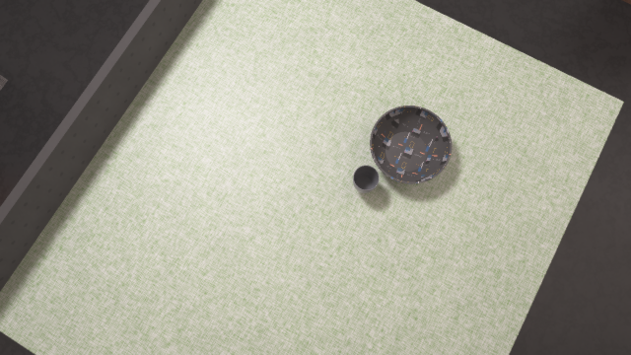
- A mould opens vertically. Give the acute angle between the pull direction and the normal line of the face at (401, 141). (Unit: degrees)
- Roughly 0°
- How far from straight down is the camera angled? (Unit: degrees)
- Roughly 13°
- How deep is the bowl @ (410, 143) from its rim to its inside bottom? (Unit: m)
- Roughly 0.056 m
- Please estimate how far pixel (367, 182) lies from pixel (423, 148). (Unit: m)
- Roughly 0.146 m
